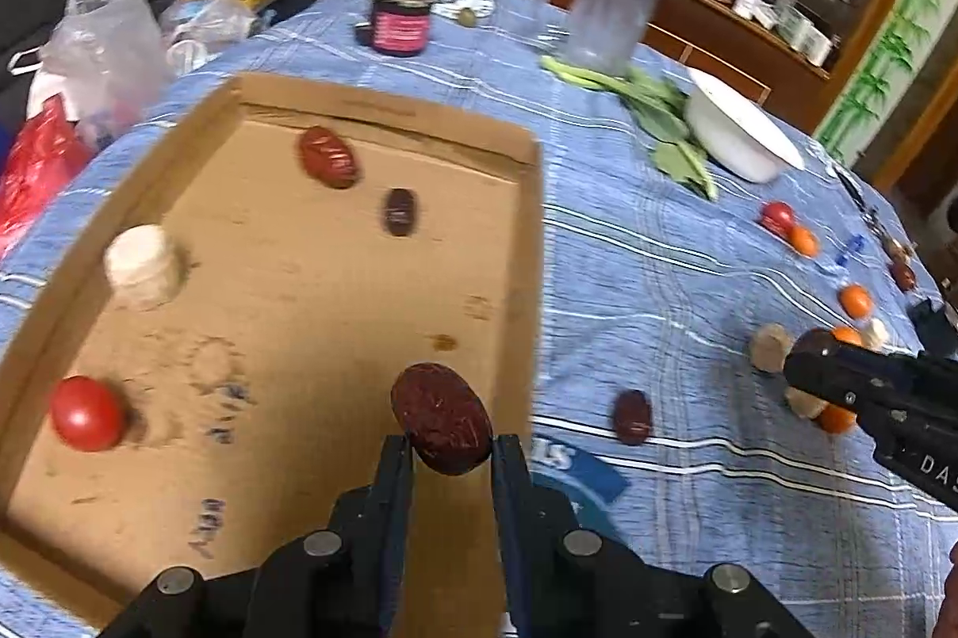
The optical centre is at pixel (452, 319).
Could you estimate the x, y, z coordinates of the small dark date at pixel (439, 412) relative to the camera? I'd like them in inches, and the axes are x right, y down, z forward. (-0.1, 0.9, 4.6)
